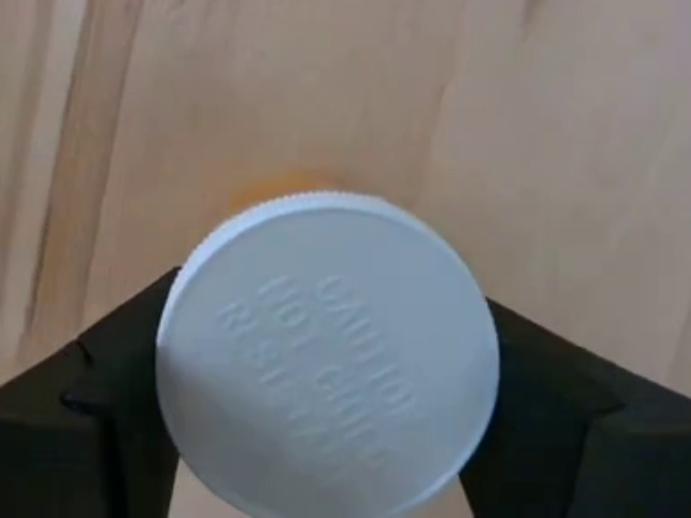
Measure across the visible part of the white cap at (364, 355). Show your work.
Actual size: about 4.4 cm
Edges: (158, 355), (497, 355)
Size in pixels = 497 - 158 = 339 px
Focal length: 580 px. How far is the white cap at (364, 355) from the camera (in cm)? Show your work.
Depth = focal length * actual size / size in pixels = 580 * 4.4 / 339 = 7.5 cm
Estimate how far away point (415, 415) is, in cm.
7.5
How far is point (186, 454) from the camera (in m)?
0.075
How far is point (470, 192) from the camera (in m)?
0.148
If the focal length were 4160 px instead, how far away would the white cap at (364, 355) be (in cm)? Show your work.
Depth = focal length * actual size / size in pixels = 4160 * 4.4 / 339 = 54.0 cm
